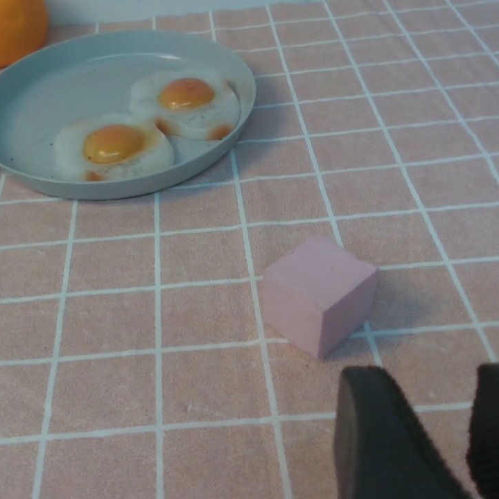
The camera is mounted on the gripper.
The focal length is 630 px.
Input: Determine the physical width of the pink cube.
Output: 1.9 inches
